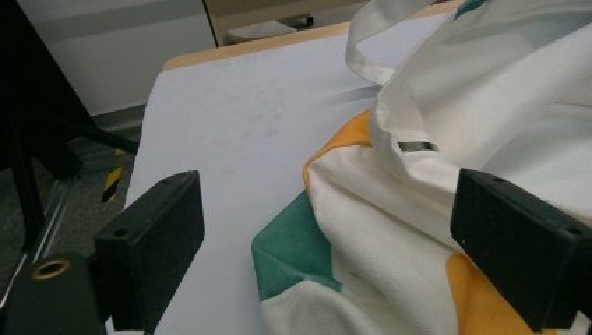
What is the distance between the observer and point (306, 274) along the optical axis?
144mm

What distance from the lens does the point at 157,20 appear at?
1.20 m

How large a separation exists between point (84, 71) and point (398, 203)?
1499 millimetres

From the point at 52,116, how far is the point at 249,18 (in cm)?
84.8

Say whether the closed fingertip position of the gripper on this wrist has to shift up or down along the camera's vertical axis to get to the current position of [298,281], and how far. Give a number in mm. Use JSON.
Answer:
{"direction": "down", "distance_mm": 46}

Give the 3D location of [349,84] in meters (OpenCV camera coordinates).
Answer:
(0.055, -0.086, 0.312)

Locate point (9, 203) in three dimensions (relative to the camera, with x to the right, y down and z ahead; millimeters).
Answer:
(-1121, 139, 1174)

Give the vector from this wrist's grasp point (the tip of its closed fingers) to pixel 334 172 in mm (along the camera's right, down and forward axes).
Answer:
(12, -5, 59)

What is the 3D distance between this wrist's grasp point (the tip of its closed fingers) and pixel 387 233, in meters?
0.05

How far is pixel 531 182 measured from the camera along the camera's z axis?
19.6 centimetres

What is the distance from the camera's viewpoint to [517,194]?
0.08 metres

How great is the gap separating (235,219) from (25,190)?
1169 millimetres

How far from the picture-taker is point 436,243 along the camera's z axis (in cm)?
14.2

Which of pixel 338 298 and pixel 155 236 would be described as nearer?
pixel 155 236

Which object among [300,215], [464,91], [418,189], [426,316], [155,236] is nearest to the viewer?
[155,236]

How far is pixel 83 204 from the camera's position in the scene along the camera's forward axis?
110.5 cm

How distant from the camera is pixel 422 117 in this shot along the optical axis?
0.639 feet

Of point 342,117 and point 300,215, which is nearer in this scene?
point 300,215

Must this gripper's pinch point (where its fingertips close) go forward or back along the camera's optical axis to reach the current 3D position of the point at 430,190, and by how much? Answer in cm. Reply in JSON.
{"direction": "forward", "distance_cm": 2.4}

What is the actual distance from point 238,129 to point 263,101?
0.156 ft

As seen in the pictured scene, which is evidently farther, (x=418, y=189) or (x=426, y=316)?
(x=418, y=189)

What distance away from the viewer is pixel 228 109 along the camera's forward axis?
0.30 metres

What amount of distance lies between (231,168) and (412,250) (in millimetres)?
153

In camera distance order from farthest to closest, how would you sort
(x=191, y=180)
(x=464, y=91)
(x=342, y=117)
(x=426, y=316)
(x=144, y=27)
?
(x=144, y=27)
(x=342, y=117)
(x=464, y=91)
(x=426, y=316)
(x=191, y=180)

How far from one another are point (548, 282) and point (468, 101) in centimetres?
15.3

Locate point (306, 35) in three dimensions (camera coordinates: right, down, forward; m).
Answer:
(0.015, -0.204, 0.466)

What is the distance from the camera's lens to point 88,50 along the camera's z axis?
120.6 centimetres
